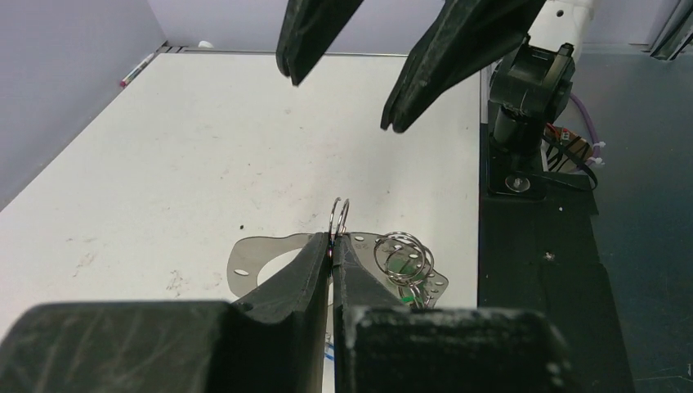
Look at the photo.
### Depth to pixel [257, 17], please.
Looks like 77.4 centimetres.

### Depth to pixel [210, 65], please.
Looks like 75.4 centimetres.

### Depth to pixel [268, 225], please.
Looks like 47.0 centimetres.

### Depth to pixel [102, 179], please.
Looks like 56.5 centimetres.

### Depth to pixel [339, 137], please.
Looks like 56.4 centimetres.

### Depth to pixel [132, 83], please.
Looks like 74.5 centimetres.

